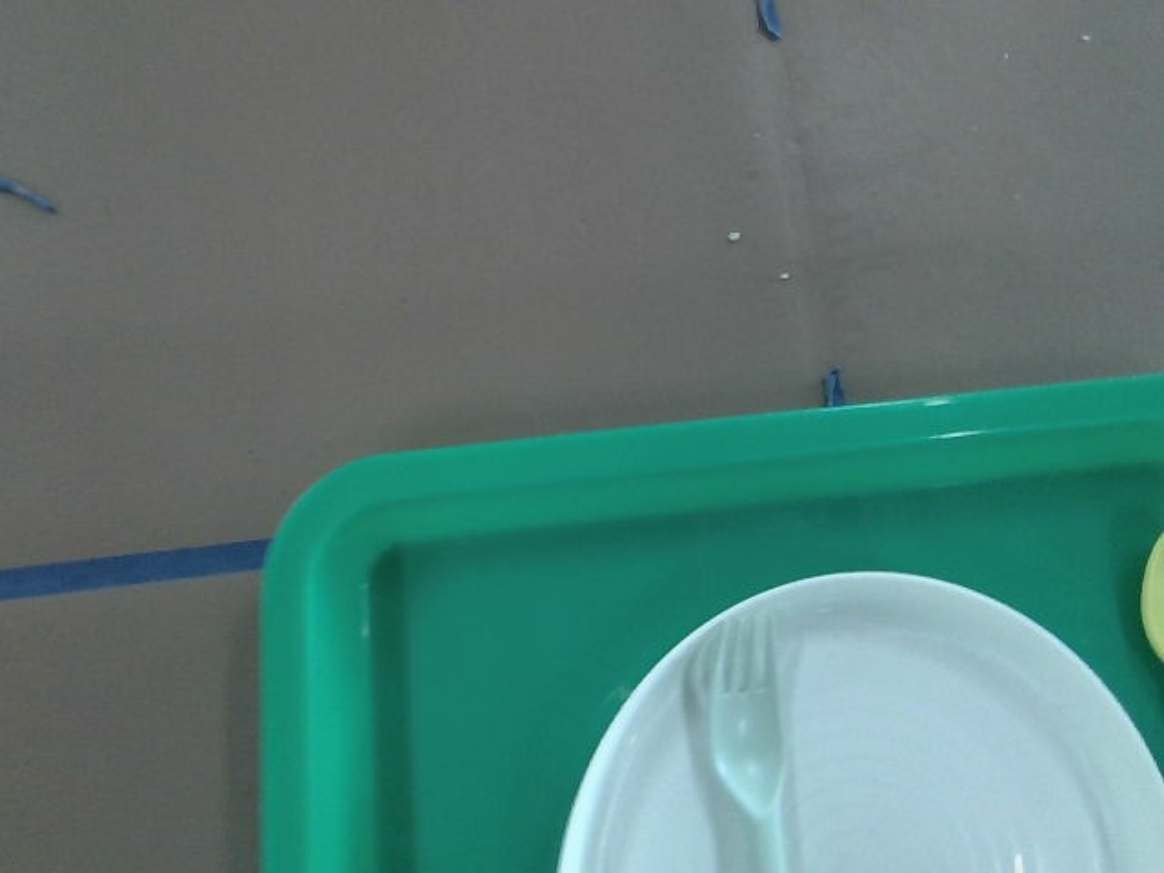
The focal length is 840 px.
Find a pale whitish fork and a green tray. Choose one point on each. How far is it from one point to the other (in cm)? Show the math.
Pale whitish fork: at (737, 719), depth ≈ 25.7 cm
Green tray: at (470, 601), depth ≈ 27.0 cm
Gap in the image plane ≈ 9.0 cm
Depth gap = 27.0 − 25.7 = 1.3 cm
Distance = √(gap in the image plane² + depth gap²) = √(9.0² + 1.3²) = 9.1 cm
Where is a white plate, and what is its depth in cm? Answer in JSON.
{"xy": [955, 744], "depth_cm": 25.9}
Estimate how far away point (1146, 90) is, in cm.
32.5
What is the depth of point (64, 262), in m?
0.290
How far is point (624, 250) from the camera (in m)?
0.301
